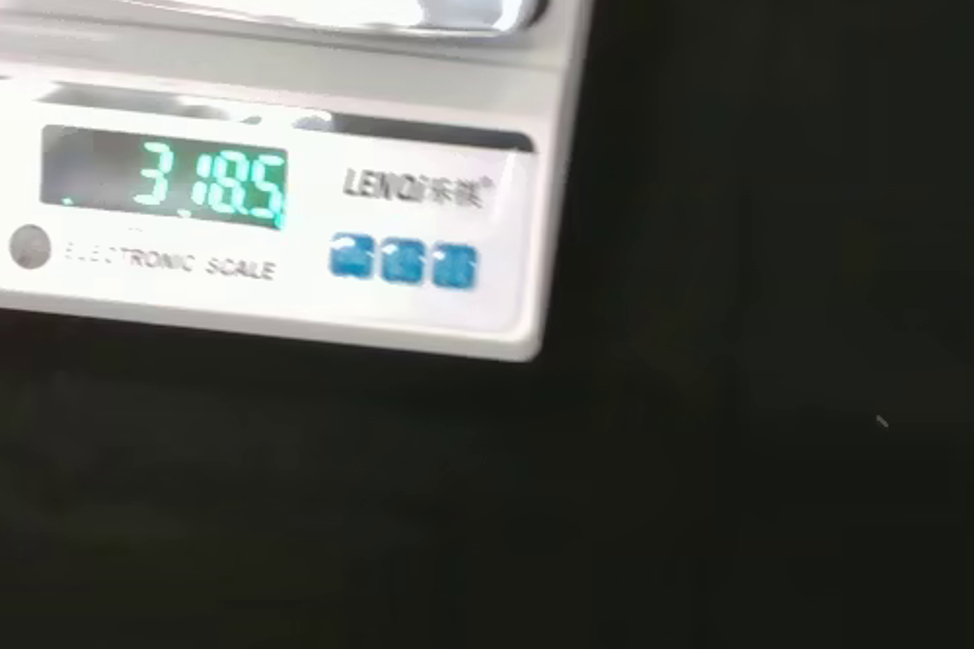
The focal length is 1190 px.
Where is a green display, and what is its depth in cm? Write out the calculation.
Pixel: (110, 170)
Edge pixels: (44, 163), (286, 190)
Size in the image = √((286 - 44)² + (190 - 163)²) = 244 px
Real size ≈ 7.6 cm
Depth = focal length · real size / size in the image = 1190 · 7.6 / 244 = 37.1 cm
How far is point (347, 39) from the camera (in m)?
0.37
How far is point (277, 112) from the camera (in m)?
0.37
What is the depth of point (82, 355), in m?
0.41
